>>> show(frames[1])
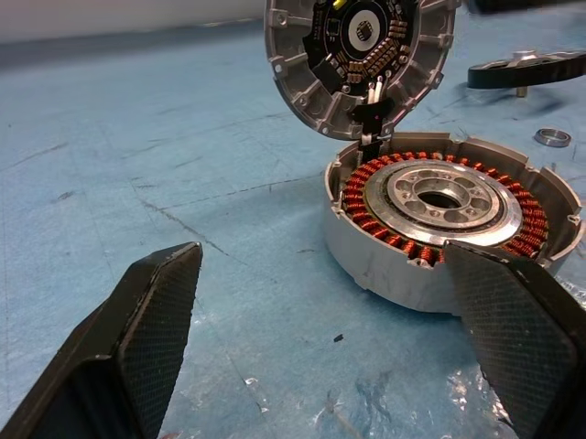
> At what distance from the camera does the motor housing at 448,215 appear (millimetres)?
138mm.
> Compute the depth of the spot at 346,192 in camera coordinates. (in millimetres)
153mm.
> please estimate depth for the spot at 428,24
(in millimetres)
156mm.
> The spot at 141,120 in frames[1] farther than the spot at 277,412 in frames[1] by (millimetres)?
166mm.
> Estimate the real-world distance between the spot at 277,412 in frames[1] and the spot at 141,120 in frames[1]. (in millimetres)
242mm.
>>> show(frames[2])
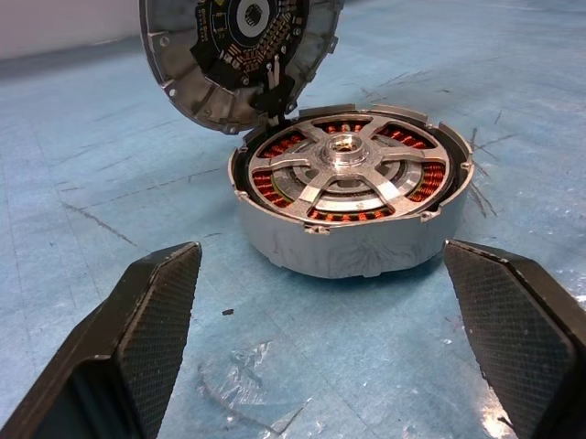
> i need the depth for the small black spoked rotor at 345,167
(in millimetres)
145mm.
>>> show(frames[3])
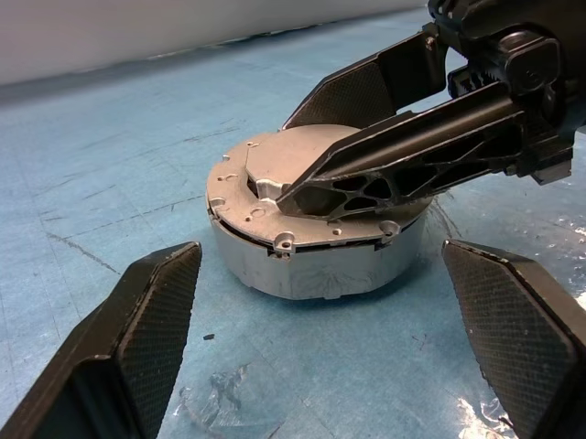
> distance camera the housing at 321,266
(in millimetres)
126mm.
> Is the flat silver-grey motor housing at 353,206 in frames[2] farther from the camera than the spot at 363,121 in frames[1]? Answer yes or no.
No.
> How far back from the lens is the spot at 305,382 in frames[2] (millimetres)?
109mm.
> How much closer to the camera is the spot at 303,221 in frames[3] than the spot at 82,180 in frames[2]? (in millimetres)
84mm.
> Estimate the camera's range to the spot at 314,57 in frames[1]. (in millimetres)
149mm.
